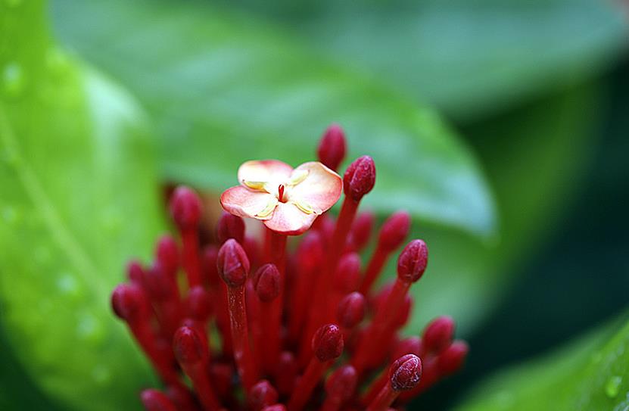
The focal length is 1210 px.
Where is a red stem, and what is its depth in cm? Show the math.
Location: (327, 275)
Edge pixels: (301, 362), (351, 199)
Apparent size = sqrt((351 - 301)**2 + (362 - 199)**2) = 170 px
Actual size ~ 2.6 cm
Depth = focal length * actual size / apparent size = 1210 * 2.6 / 170 = 18.5 cm
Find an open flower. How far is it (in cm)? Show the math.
Location: (282, 194)
Edge pixels: (220, 197), (341, 190)
Apparent size = sqrt((341 - 220)**2 + (197 - 190)**2) = 121 px
Actual size ~ 1.7 cm
Depth = focal length * actual size / apparent size = 1210 * 1.7 / 121 = 17.0 cm
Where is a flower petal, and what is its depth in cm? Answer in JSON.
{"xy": [248, 203], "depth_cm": 16.5}
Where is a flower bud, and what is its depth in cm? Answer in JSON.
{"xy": [232, 263], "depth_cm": 16.3}
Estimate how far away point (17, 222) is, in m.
0.195
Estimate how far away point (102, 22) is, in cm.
27.6
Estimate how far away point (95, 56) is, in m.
0.266
